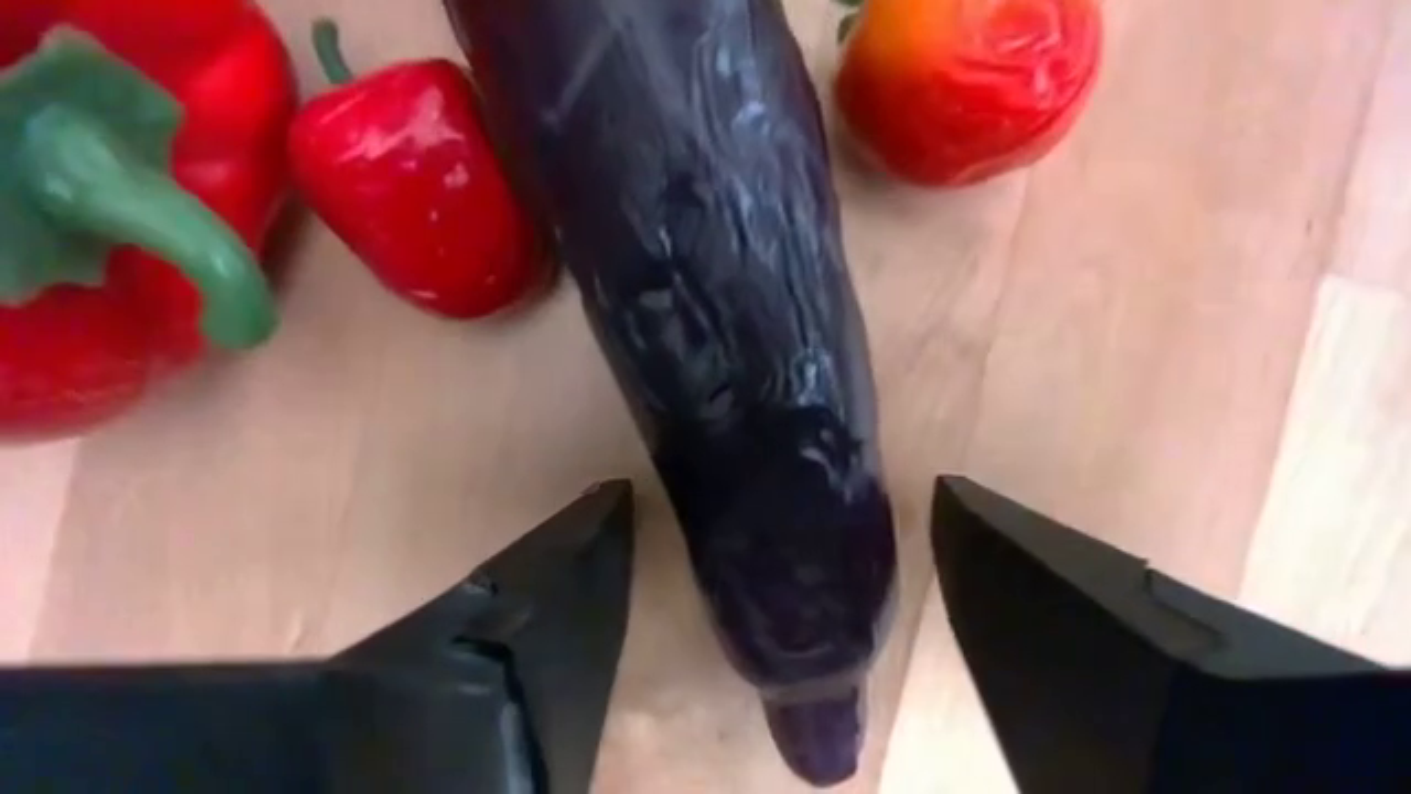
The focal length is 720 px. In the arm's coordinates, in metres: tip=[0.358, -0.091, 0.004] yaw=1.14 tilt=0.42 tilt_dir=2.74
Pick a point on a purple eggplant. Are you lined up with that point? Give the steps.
Purple eggplant: at (715, 309)
Where the gripper would land: (774, 519)
Offset right in the picture ~ -0.009 m
Offset up in the picture ~ 0.027 m
Picture right, in the arm's axes = (cos(yaw), sin(yaw)) = (cos(1.14), sin(1.14)) = (0.418, 0.909)
Picture up, in the arm's axes = (-sin(yaw), cos(yaw)) = (-0.909, 0.418)
Move = offset right * picture right + offset up * picture up = -0.009 * (0.418, 0.909) + 0.027 * (-0.909, 0.418) = (-0.028, 0.003) m
New position = tip + move = (0.358, -0.091) + (-0.028, 0.003) = (0.330, -0.088) m
Length of the move = sqrt((-0.028)**2 + 0.003**2) = 0.028 m
Lined up (within 0.02 m)? 0.028 >= 0.02, so no
